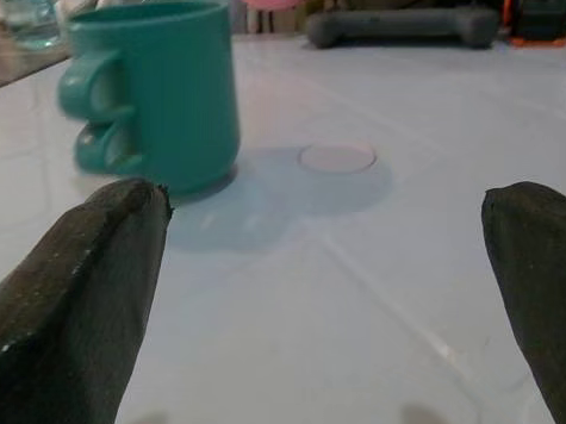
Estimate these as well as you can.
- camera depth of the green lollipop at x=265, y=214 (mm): not in view
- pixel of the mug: x=157, y=99
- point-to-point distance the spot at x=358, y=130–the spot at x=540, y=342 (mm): 254
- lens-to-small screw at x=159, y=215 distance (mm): small screw not found
